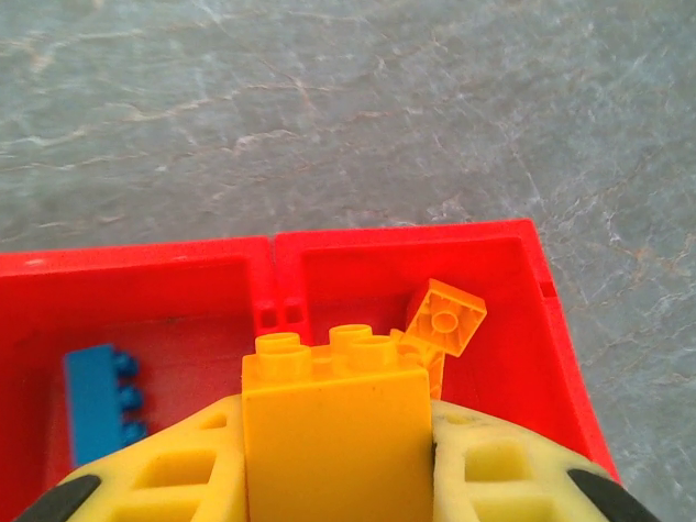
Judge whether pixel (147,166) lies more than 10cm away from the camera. yes
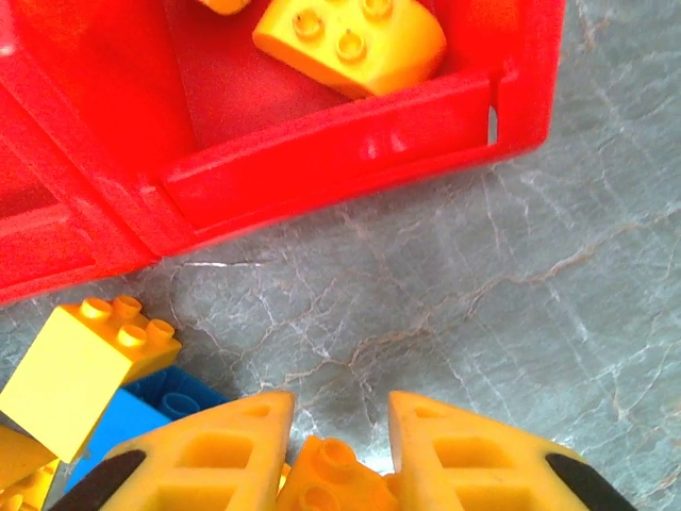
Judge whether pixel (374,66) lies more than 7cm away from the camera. yes
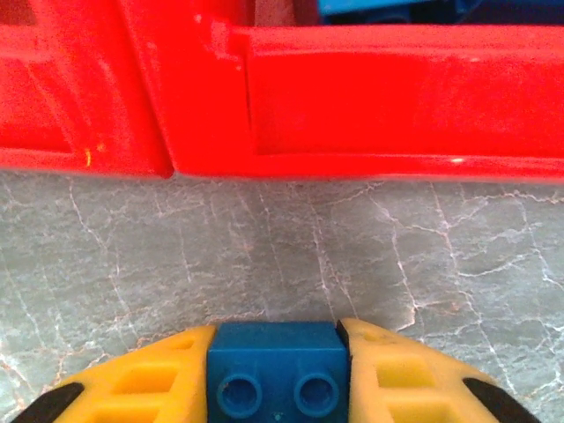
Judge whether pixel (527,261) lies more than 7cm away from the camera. yes
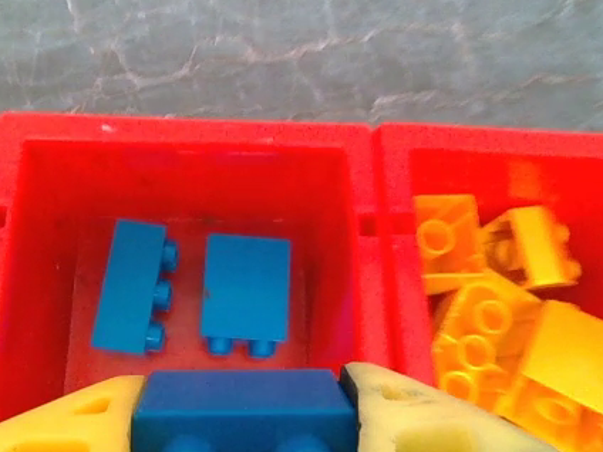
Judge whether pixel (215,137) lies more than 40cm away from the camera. no
